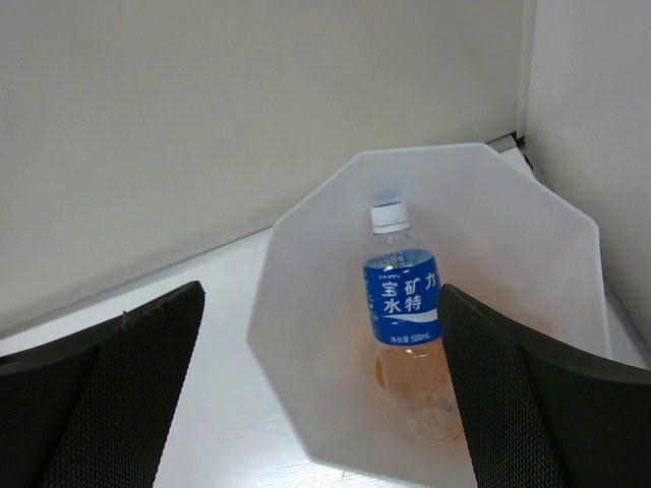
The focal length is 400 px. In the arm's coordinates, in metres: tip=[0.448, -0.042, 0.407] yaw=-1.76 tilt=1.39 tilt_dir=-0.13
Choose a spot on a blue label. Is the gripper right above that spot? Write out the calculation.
Blue label: pixel (403, 294)
Where the gripper would land: (421, 384)
Gap right in the picture ≈ 0.000 m
Gap up in the picture ≈ 0.061 m
Picture right, in the arm's axes = (cos(yaw), sin(yaw)) = (cos(-1.76), sin(-1.76)) = (-0.188, -0.982)
Picture up, in the arm's axes = (-sin(yaw), cos(yaw)) = (0.982, -0.188)
Move = gap right * picture right + gap up * picture up = 0.000 * (-0.188, -0.982) + 0.061 * (0.982, -0.188) = (0.060, -0.011) m
Target = tip + move = (0.448, -0.042) + (0.060, -0.011) = (0.508, -0.053) m
Length of the move = sqrt(0.060^2 + (-0.011)^2) = 0.061 m
Lined up (within 0.02 m)? 0.061 >= 0.02, so no
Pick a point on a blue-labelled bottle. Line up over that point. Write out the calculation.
Blue-labelled bottle: pixel (401, 273)
Where the gripper would land: (421, 384)
Gap right in the picture ≈ 0.001 m
Gap up in the picture ≈ 0.075 m
Picture right, in the arm's axes = (cos(yaw), sin(yaw)) = (cos(-1.76), sin(-1.76)) = (-0.188, -0.982)
Picture up, in the arm's axes = (-sin(yaw), cos(yaw)) = (0.982, -0.188)
Move = gap right * picture right + gap up * picture up = 0.001 * (-0.188, -0.982) + 0.075 * (0.982, -0.188) = (0.073, -0.015) m
Target = tip + move = (0.448, -0.042) + (0.073, -0.015) = (0.521, -0.057) m
Length of the move = sqrt(0.073^2 + (-0.015)^2) = 0.075 m
Lined up before the move (within 0.02 m)? 0.075 >= 0.02, so no
